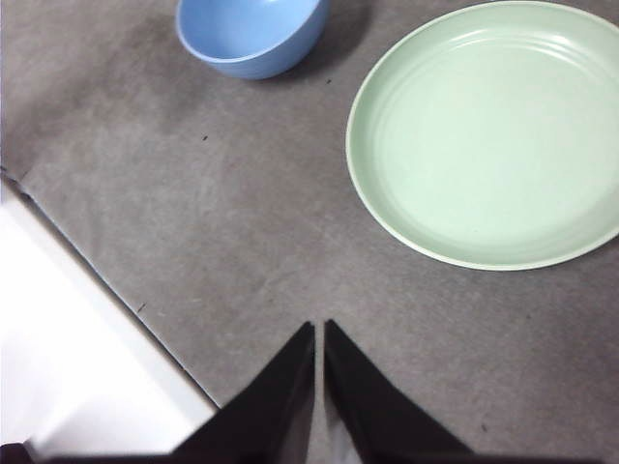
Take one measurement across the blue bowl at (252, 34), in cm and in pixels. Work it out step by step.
Real size ≈ 11.5 cm
Edge pixels: (180, 40), (317, 40)
Size in the image = 317 − 180 = 137 px
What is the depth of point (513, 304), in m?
0.274
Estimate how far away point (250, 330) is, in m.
0.322
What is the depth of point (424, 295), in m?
0.292
